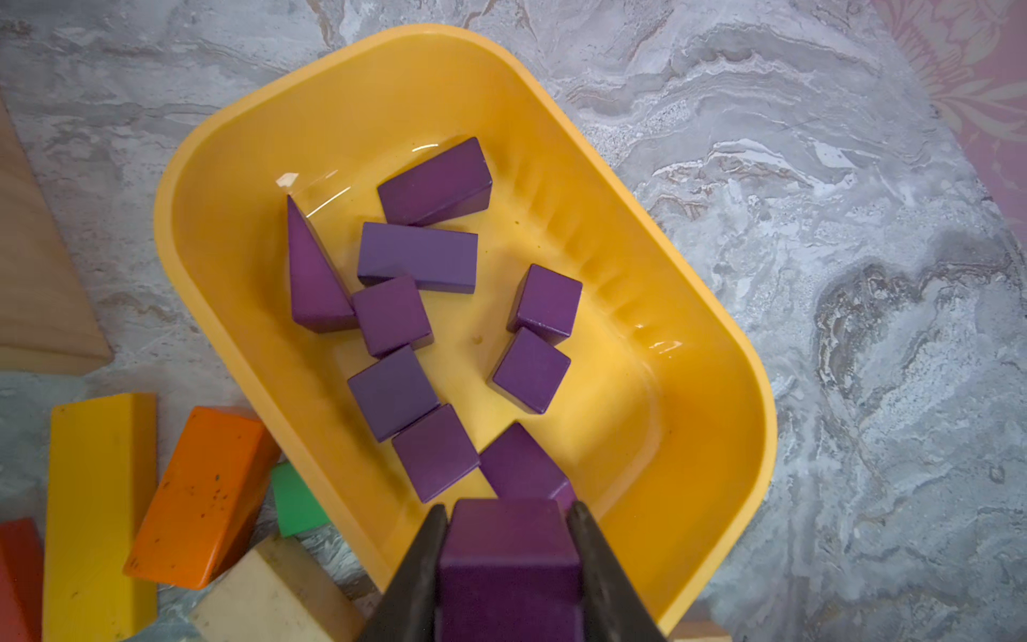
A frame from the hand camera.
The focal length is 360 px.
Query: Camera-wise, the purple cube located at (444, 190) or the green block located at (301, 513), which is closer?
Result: That's the green block.
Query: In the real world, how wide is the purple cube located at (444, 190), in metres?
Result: 0.032 metres
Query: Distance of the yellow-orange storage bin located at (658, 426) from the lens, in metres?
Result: Around 0.202 metres.
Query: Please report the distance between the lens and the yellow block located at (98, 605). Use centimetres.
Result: Close to 14.0 centimetres.
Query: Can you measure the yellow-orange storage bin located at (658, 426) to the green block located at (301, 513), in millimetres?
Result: Somewhere around 181 millimetres.
